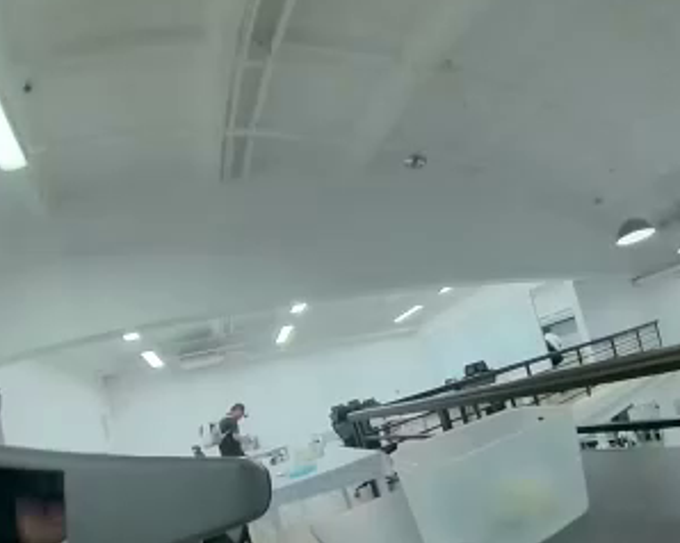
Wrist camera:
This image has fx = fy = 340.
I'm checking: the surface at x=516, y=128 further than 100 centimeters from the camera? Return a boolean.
True

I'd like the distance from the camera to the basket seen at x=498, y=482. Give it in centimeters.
44.9 centimeters.

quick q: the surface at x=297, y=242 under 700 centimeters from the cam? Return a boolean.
True

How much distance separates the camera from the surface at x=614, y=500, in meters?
0.448 meters.

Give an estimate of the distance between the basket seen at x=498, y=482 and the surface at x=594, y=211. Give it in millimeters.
5532 millimeters.

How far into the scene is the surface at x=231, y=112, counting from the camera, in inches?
107.8 inches.

